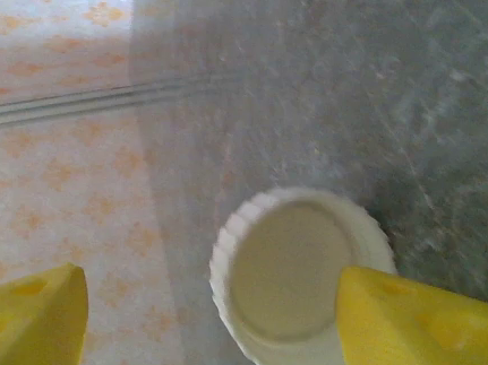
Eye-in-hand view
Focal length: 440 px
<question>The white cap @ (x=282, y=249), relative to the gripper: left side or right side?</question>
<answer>right</answer>
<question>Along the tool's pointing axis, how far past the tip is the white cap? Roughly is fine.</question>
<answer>0.01 metres</answer>
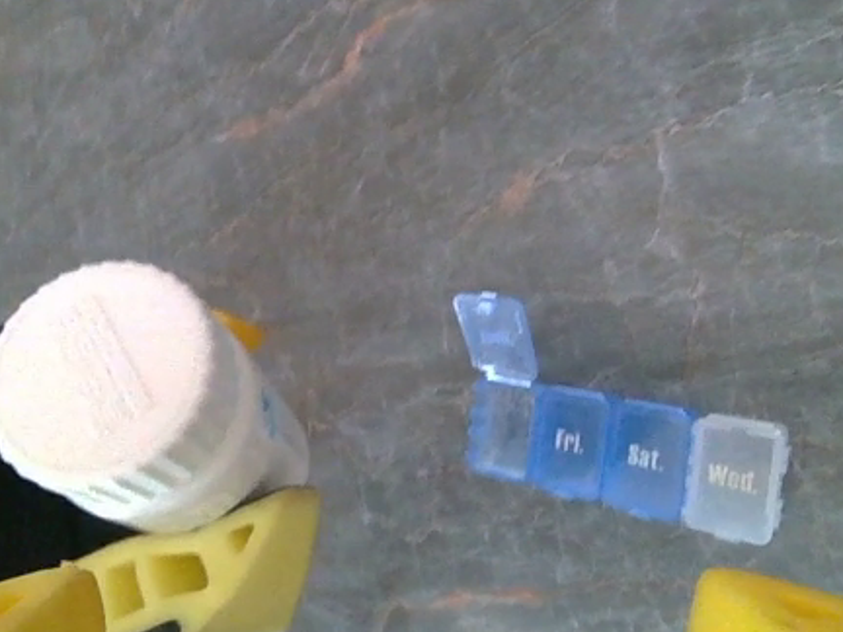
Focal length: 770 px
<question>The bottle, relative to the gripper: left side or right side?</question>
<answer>left</answer>
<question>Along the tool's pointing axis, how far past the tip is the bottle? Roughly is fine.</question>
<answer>0.04 metres</answer>
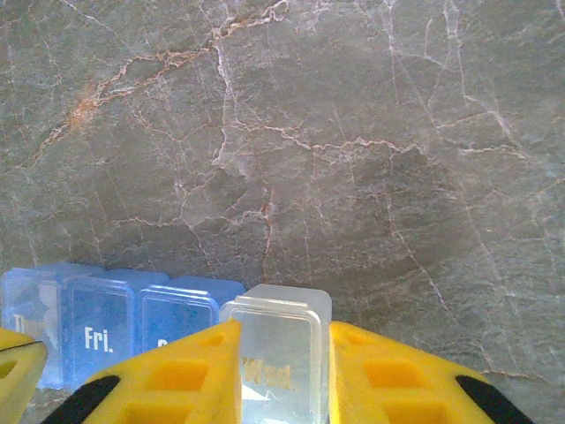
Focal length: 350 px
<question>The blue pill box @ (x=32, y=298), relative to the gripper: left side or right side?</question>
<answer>left</answer>
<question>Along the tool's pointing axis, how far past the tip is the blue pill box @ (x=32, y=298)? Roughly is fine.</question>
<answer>0.02 metres</answer>
